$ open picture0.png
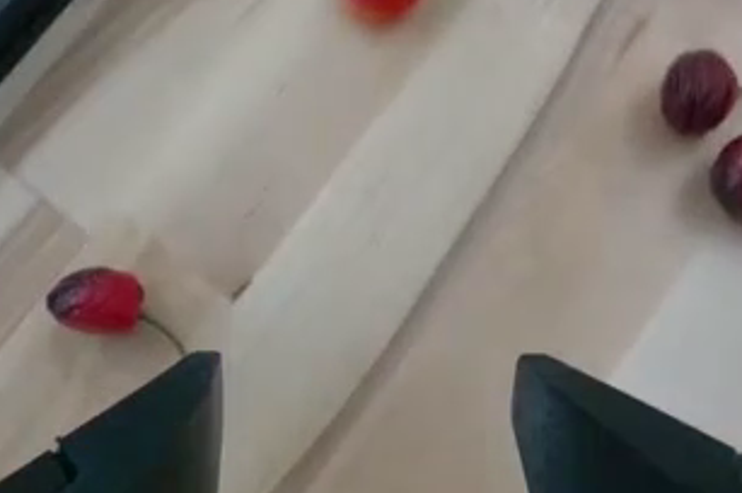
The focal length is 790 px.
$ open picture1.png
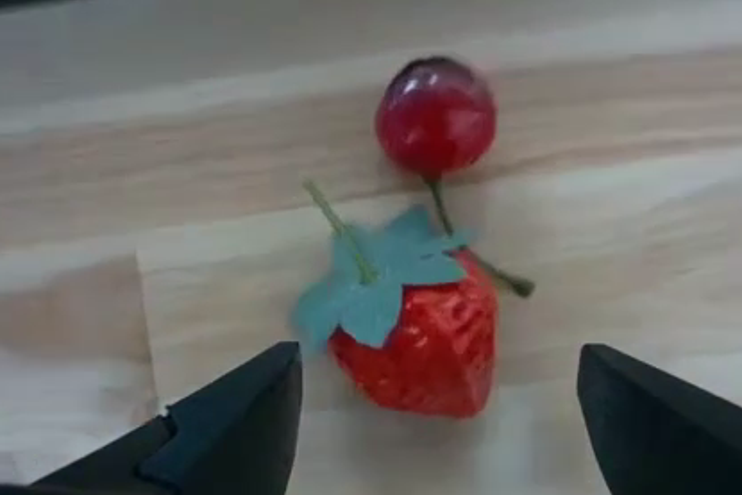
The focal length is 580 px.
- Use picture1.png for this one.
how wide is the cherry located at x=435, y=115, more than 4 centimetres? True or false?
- false
